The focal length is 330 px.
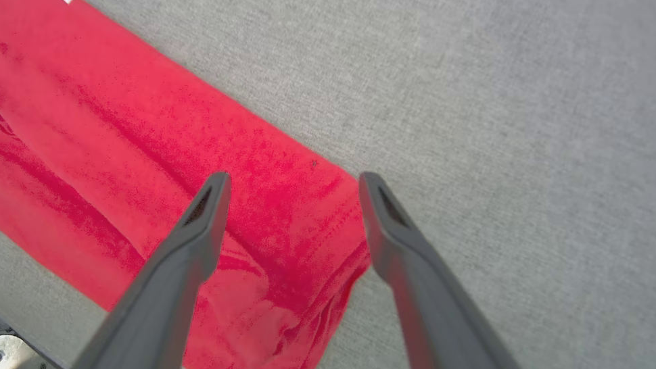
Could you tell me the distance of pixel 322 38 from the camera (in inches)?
7.48

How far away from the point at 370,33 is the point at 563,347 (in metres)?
0.19

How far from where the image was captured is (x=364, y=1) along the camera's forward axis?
19.5 centimetres

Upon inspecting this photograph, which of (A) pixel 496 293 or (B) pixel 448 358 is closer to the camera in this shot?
(B) pixel 448 358

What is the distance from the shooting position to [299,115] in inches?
7.20

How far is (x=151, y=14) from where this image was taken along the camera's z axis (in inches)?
7.48

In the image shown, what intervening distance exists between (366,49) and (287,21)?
0.05 meters

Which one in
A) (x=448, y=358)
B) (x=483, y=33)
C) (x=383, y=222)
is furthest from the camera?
(x=483, y=33)

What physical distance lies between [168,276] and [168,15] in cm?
18.5

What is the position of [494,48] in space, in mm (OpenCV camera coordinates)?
(94, -78, 194)

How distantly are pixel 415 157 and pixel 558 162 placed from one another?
7.5 centimetres

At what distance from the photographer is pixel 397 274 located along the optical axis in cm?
8.2

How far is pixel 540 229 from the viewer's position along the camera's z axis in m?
0.18

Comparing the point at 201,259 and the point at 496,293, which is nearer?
the point at 201,259

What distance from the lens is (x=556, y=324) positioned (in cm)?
17.6

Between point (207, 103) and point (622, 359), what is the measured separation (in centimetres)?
24.7

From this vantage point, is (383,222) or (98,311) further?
(98,311)

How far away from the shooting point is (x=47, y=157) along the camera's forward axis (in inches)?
6.62

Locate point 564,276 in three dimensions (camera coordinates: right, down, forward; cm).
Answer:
(11.6, 4.5, 17.9)

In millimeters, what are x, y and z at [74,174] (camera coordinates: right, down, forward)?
(-139, -5, 167)

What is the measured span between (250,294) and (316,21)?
15.7 cm

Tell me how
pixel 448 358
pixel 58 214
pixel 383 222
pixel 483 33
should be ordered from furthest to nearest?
1. pixel 483 33
2. pixel 58 214
3. pixel 383 222
4. pixel 448 358

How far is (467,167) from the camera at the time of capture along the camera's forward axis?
18.3cm
